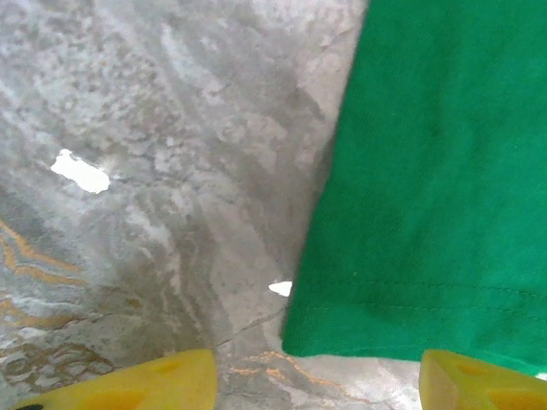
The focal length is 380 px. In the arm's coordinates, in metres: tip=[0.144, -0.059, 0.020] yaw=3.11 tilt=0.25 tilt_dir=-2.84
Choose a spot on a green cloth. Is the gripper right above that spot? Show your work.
Green cloth: at (462, 235)
Spot straight below the gripper: (309, 346)
Error right in the image ≈ 0.042 m
Error up in the image ≈ 0.028 m
Image right, in the arm's axes = (cos(yaw), sin(yaw)) = (cos(3.11), sin(3.11)) = (-1.000, 0.032)
Image up, in the arm's axes = (-sin(yaw), cos(yaw)) = (-0.032, -1.000)
Move = error right × image right + error up × image up = 0.042 × (-1.000, 0.032) + 0.028 × (-0.032, -1.000) = (-0.043, -0.027) m
Goal = tip + move = (0.144, -0.059) + (-0.043, -0.027) = (0.101, -0.086) m
Length of the move = √((-0.043)² + (-0.027)²) = 0.051 m
Lined up (within 0.02 m)? 0.051 ≥ 0.02, so no
